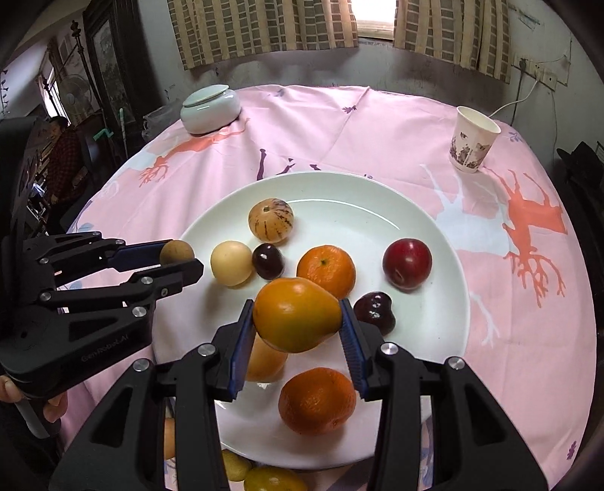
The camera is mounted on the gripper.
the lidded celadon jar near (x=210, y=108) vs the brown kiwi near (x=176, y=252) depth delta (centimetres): 23.9
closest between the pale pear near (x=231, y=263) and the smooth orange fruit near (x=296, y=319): smooth orange fruit
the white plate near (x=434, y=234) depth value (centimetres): 17.6
